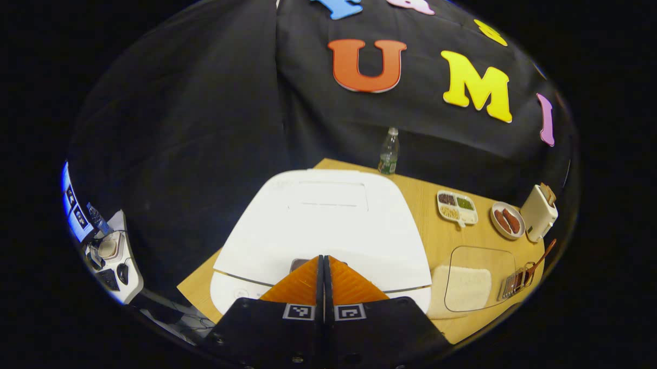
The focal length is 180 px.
How far is pixel x=265, y=309 to pixel x=362, y=108? Give it in millimeters. A rough figure will do. Tell me briefly.
Answer: About 672 millimeters.
Pixel x=231, y=241 or pixel x=265, y=309: which one is farther away from the camera? Tell me briefly.
Answer: That would be pixel x=231, y=241.
Is pixel x=267, y=245 less than 280 millimeters from the camera?
Answer: Yes
Compute the norm of the vector from pixel x=267, y=245 to pixel x=231, y=241. Give it in millimeters. A rough figure will do. Tell me briefly.
Answer: My estimate is 47 millimeters.
